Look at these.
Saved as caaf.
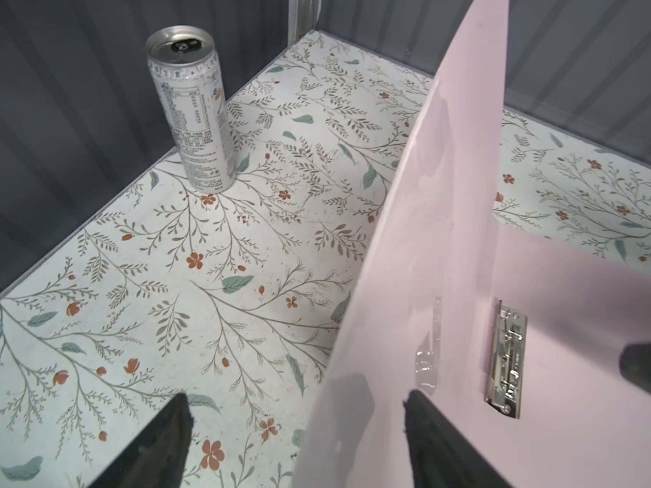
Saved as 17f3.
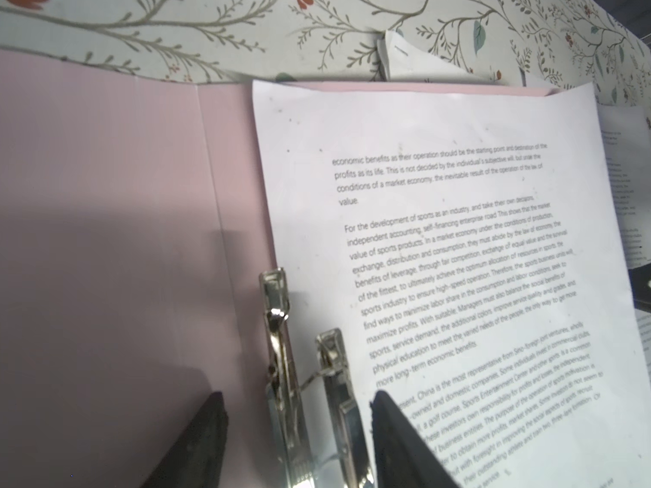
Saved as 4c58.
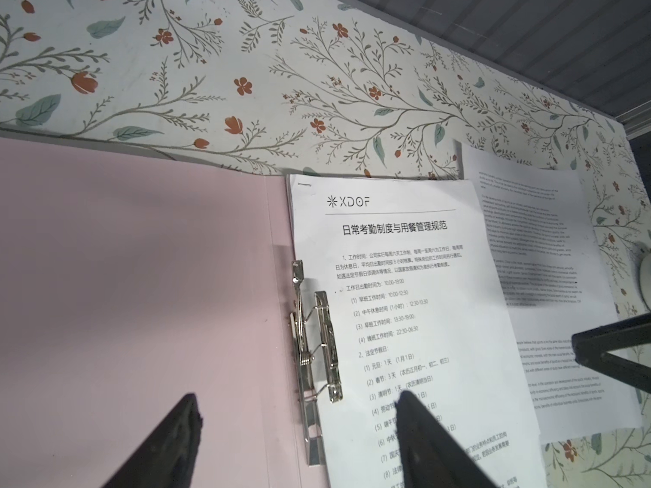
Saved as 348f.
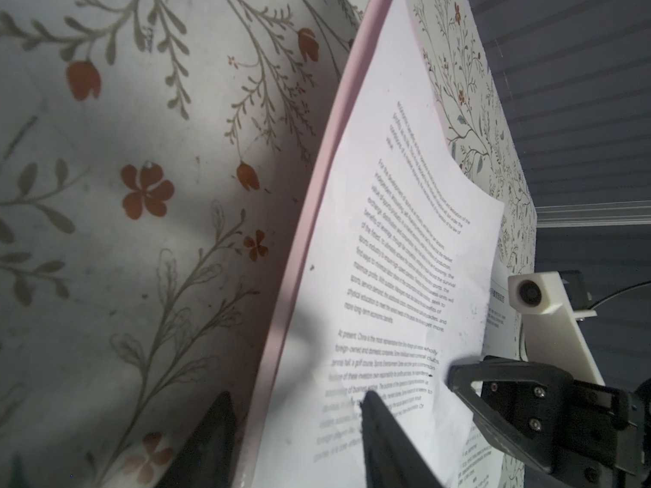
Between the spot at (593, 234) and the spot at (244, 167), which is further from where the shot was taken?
The spot at (593, 234) is further away.
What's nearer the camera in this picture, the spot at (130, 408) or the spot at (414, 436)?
I'd say the spot at (130, 408).
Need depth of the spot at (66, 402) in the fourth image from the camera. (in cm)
7.0 centimeters or so.
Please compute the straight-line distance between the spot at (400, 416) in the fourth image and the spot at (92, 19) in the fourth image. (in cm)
Around 22.3 centimeters.
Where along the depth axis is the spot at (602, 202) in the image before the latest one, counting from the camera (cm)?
The spot at (602, 202) in the image before the latest one sits about 48.5 centimeters away.
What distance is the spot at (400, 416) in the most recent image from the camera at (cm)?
It's roughly 18.5 centimeters from the lens.
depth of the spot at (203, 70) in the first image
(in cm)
Depth: 22.2 centimeters.
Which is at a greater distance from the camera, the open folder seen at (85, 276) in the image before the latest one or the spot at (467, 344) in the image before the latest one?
I think the spot at (467, 344) in the image before the latest one.
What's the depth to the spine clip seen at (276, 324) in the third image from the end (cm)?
It's about 9.6 centimeters away.
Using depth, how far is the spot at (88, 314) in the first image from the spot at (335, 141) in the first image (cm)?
Approximately 34.3 centimeters.
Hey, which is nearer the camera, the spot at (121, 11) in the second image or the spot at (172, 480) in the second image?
The spot at (172, 480) in the second image is the nearer one.
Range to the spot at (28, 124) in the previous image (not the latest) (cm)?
About 16.7 centimeters from the camera.
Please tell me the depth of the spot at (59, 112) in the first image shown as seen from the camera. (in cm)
Approximately 26.0 centimeters.
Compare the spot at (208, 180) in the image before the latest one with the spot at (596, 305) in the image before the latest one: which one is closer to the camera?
The closer one is the spot at (208, 180) in the image before the latest one.
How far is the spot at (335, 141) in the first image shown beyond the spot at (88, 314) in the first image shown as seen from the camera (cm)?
It's 15.7 centimeters deeper.
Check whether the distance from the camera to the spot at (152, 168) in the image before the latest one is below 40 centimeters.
yes
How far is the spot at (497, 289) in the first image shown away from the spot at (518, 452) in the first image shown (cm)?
approx 14.0 centimeters
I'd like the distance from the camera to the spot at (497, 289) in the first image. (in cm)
Around 33.0 centimeters.
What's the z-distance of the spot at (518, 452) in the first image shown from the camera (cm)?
About 25.4 centimeters.
